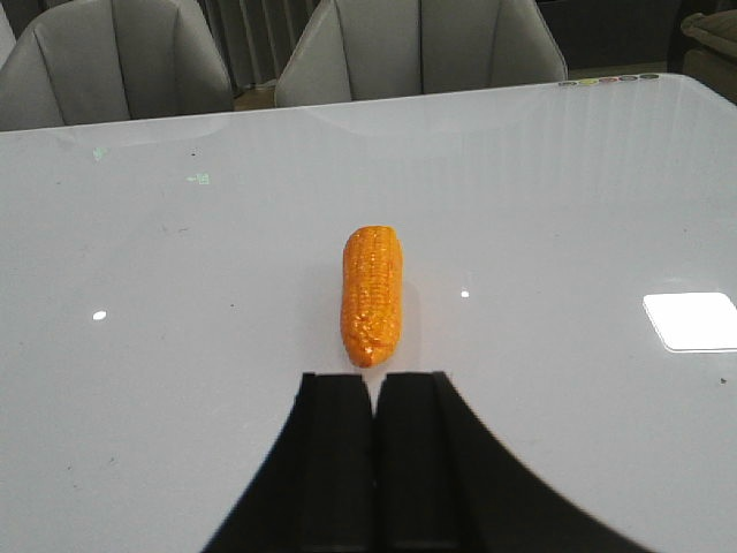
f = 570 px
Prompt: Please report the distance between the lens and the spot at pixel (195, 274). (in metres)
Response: Somewhere near 0.486 m.

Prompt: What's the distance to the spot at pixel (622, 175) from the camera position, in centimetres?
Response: The spot at pixel (622, 175) sits about 56.0 cm away.

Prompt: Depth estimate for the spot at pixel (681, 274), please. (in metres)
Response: Estimated at 0.412 m.

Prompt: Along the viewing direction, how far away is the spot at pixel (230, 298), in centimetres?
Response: About 44.7 cm.

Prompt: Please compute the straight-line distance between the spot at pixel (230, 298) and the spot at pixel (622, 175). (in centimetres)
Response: ~39.2 cm

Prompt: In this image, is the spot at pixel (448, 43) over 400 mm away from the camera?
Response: Yes

